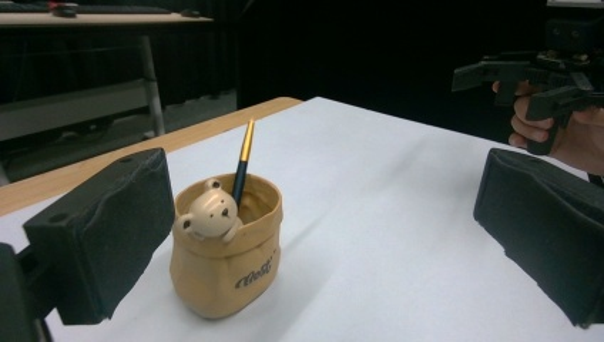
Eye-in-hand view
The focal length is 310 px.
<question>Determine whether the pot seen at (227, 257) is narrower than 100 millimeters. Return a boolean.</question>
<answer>True</answer>
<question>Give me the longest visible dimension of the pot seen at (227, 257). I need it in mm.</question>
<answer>106 millimeters</answer>
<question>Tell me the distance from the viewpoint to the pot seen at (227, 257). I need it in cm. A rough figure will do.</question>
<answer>20 centimeters</answer>
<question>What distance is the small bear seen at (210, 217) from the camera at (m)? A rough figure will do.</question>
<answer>0.17 meters</answer>
